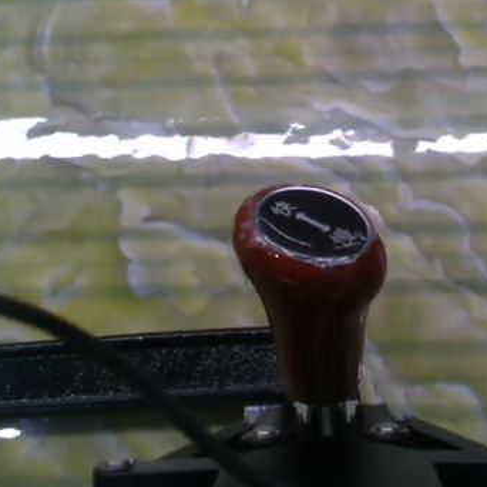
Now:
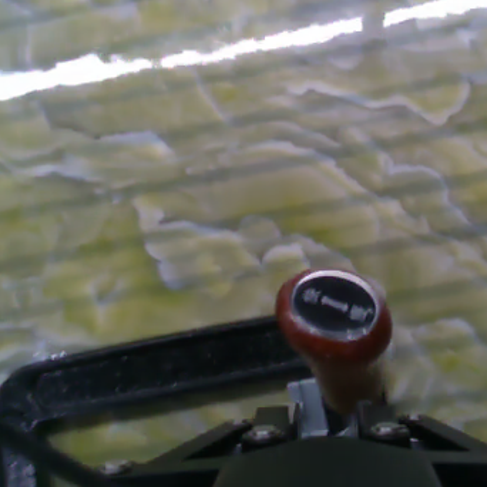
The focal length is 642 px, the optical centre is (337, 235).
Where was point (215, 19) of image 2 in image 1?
[250, 25]
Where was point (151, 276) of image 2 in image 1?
[117, 278]
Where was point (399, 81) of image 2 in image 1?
[432, 115]
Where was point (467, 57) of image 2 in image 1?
out of view
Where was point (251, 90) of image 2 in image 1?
[272, 99]
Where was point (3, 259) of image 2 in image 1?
out of view
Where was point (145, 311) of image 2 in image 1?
[102, 314]
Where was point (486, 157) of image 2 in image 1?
out of view
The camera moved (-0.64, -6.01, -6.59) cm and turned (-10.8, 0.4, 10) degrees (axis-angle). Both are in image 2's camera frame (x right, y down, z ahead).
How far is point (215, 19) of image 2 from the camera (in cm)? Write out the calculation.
In image 1: (250, 25)
Lens distortion: small
Without the rotation = (250, 25) rotated by (10.8, -0.4, -10) degrees = (189, -98)
Disparity in y = -98 - 19 = -117 px
Pixels from centre = -98 - 235 = -333 px
Depth = (focal length × move down - pixels from centre × move ahead) / disparity = (642 × (-6.01) - (-333) × (-6.59)) / (-117) = (-3858.42 - 2194.47) / (-117) = -6052.89 / (-117) = 51.7 cm
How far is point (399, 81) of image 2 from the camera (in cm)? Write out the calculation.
In image 1: (432, 115)
Lens distortion: small
Without the rotation = (432, 115) rotated by (10.8, -0.4, -10) degrees = (398, -31)
Disparity in y = -31 - 81 = -112 px
Pixels from centre = -31 - 235 = -266 px
Depth = (focal length × move down - pixels from centre × move ahead) / disparity = (642 × (-6.01) - (-266) × (-6.59)) / (-112) = (-3858.42 - 1752.94) / (-112) = -5611.36 / (-112) = 50.1 cm
